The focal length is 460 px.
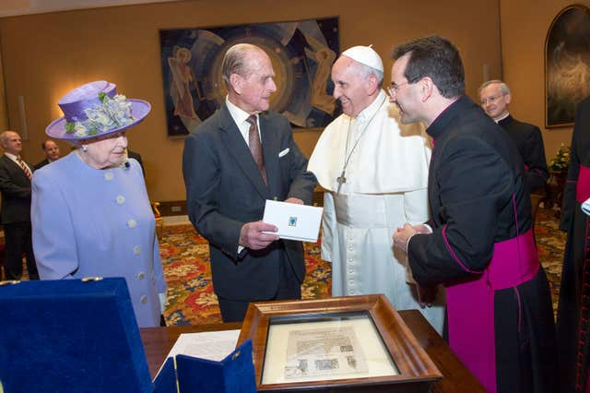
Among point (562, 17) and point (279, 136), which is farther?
point (562, 17)

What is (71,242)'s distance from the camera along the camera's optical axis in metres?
1.83

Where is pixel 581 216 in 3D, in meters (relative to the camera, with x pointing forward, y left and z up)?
(2.52, -1.58, -0.11)

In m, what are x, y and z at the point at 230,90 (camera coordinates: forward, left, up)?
(2.50, 0.36, 0.58)

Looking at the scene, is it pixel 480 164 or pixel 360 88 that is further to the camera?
pixel 360 88

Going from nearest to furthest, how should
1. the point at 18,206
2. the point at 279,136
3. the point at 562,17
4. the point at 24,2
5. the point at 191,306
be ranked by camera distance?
the point at 279,136 → the point at 191,306 → the point at 18,206 → the point at 562,17 → the point at 24,2

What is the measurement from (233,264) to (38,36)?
1040cm

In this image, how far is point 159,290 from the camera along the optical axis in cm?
237

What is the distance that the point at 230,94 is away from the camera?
2.49 m

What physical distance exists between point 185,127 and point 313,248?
489 centimetres

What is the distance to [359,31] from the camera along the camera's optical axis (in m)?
10.0

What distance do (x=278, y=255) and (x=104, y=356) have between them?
1.83m

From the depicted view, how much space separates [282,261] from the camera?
248 cm

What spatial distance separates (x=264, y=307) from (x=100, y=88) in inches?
46.7

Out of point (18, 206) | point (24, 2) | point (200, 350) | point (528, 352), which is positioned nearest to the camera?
point (200, 350)

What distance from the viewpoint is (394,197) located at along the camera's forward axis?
2641 mm

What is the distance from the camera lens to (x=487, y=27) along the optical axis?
995 centimetres

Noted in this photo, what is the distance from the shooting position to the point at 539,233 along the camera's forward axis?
6.97 m

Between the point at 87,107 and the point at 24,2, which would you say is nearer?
the point at 87,107

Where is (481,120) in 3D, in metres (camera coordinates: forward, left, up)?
(1.67, -0.68, 0.28)

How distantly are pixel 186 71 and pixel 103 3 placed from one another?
2.40 metres

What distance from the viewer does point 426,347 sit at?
1372mm

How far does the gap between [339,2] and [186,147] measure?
8.72 metres
